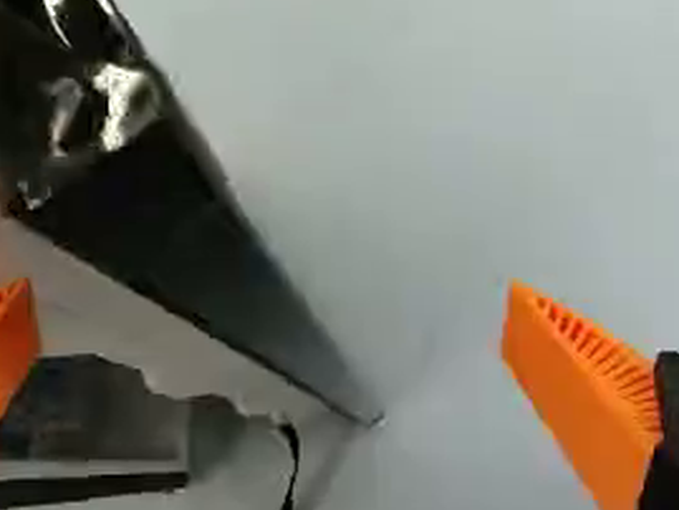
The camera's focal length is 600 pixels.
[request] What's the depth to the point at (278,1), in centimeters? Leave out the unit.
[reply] 107.1
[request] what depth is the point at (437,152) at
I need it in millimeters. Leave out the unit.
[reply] 961
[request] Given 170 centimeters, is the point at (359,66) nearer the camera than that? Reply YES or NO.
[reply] YES
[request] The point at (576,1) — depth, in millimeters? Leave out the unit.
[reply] 1024
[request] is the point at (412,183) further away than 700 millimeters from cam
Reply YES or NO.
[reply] YES
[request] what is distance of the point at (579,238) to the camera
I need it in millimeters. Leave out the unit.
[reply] 906
